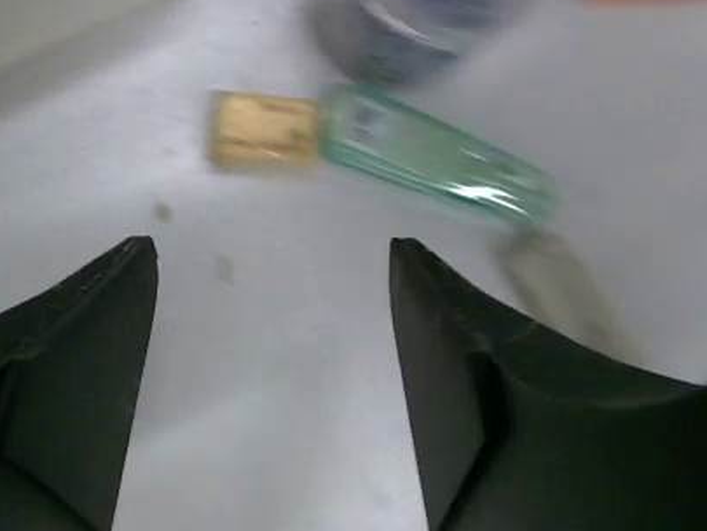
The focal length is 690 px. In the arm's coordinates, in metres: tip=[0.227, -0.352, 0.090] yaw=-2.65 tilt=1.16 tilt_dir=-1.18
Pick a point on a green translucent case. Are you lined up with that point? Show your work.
Green translucent case: pixel (372, 133)
Where the gripper would land if lowered straight down: (228, 285)
Offset right in the picture: about 0.045 m
Offset up in the picture: about 0.048 m
Picture right, in the arm's axes = (cos(yaw), sin(yaw)) = (cos(-2.65), sin(-2.65)) = (-0.882, -0.472)
Picture up, in the arm's axes = (-sin(yaw), cos(yaw)) = (0.472, -0.882)
Move = offset right * picture right + offset up * picture up = 0.045 * (-0.882, -0.472) + 0.048 * (0.472, -0.882) = (-0.017, -0.064) m
Goal = tip + move = (0.227, -0.352) + (-0.017, -0.064) = (0.210, -0.416) m
Length of the move = sqrt((-0.017)^2 + (-0.064)^2) = 0.066 m
Lined up (within 0.02 m)? 0.066 >= 0.02, so no
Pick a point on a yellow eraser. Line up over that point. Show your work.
Yellow eraser: pixel (257, 128)
Where the gripper would land if lowered straight down: (228, 285)
Offset right in the picture: about 0.008 m
Offset up in the picture: about 0.048 m
Picture right, in the arm's axes = (cos(yaw), sin(yaw)) = (cos(-2.65), sin(-2.65)) = (-0.882, -0.472)
Picture up, in the arm's axes = (-sin(yaw), cos(yaw)) = (0.472, -0.882)
Move = offset right * picture right + offset up * picture up = 0.008 * (-0.882, -0.472) + 0.048 * (0.472, -0.882) = (0.016, -0.046) m
Goal = tip + move = (0.227, -0.352) + (0.016, -0.046) = (0.243, -0.398) m
Length of the move = sqrt(0.016^2 + (-0.046)^2) = 0.049 m
Already lined up (within 0.02 m)? 0.049 >= 0.02, so no
